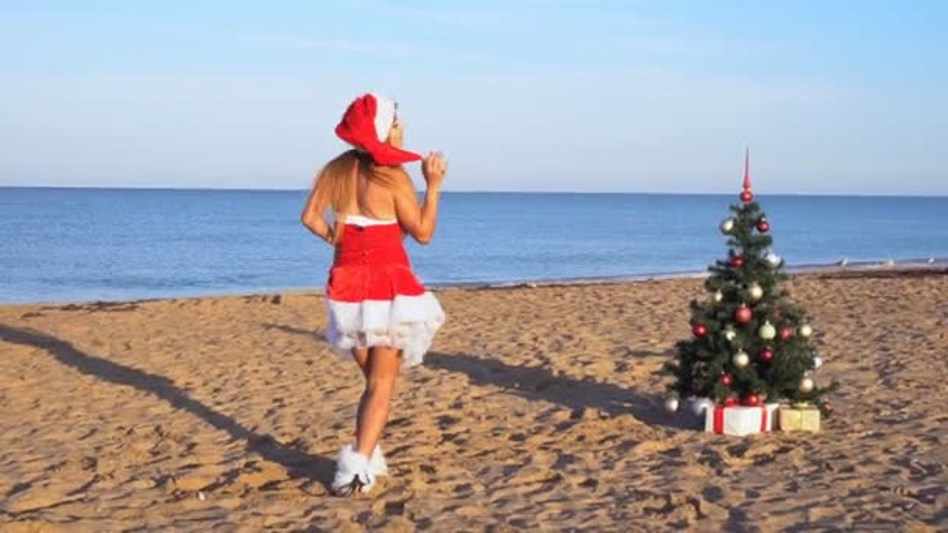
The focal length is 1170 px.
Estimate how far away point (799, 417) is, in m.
6.781
